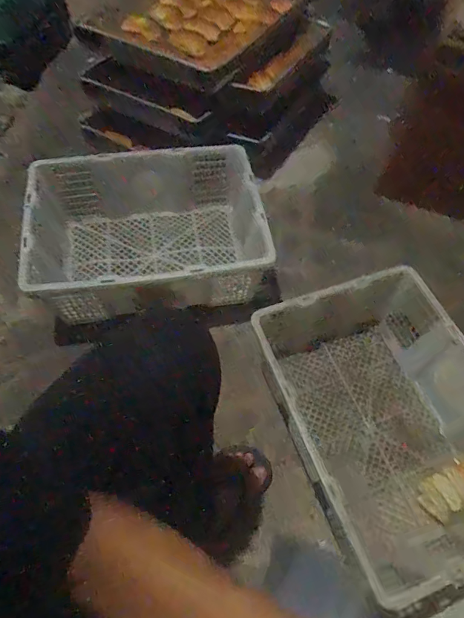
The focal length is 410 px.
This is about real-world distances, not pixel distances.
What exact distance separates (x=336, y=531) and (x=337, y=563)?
46mm

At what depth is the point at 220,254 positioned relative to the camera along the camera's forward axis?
947mm

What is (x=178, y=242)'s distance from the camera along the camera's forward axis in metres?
0.94

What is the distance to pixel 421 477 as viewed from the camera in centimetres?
74.6

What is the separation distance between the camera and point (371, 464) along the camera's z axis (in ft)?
2.50

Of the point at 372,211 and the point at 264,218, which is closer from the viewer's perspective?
the point at 264,218

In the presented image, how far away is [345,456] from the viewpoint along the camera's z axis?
76.8cm

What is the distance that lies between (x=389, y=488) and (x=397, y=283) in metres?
0.40

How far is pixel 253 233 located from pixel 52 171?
17.05 inches

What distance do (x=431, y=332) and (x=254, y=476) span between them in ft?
1.51

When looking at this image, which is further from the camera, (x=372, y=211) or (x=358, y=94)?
(x=372, y=211)

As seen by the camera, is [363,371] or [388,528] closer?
[388,528]

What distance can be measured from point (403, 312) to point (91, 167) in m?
0.70

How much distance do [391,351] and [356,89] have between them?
0.52m

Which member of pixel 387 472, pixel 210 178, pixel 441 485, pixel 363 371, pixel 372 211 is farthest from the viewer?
pixel 372 211

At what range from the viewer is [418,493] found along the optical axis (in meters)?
0.73

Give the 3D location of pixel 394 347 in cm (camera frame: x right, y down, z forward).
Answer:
(34.6, 8.2, 87.1)

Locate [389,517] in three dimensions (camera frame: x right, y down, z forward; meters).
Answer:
(0.278, 0.368, 0.718)

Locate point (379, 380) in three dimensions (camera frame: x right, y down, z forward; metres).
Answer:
(0.303, 0.146, 0.840)

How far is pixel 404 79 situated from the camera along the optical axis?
0.76 metres

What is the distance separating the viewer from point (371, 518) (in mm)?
717

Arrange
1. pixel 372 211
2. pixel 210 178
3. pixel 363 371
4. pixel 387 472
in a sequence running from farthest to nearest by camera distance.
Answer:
pixel 372 211 → pixel 210 178 → pixel 363 371 → pixel 387 472

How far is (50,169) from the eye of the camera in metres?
0.84
